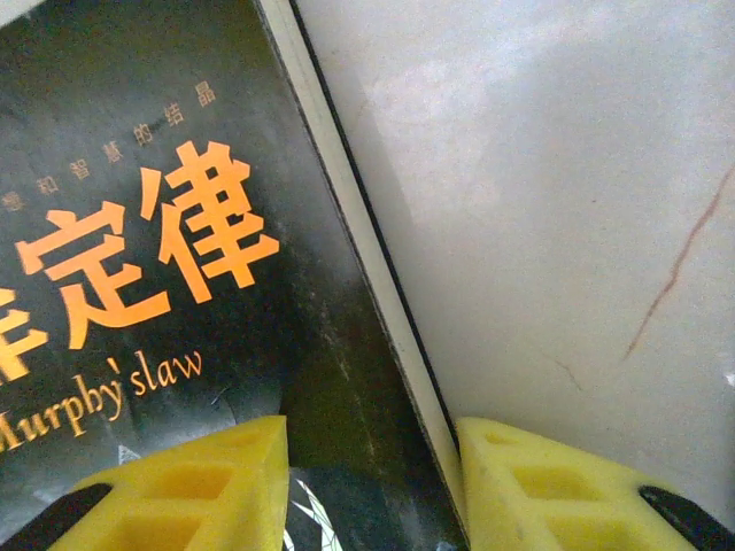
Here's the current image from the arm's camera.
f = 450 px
Estimate how far from the lens the spot at pixel x=505, y=183 is.
Options: 15 cm | 11 cm | 7 cm
Answer:
7 cm
Depth reading at the spot at pixel x=640, y=325?
Options: 5 cm | 7 cm | 11 cm
Answer:
7 cm
How far back from the lens is the spot at pixel x=331, y=496?
Options: 19 cm | 9 cm
Answer:
9 cm
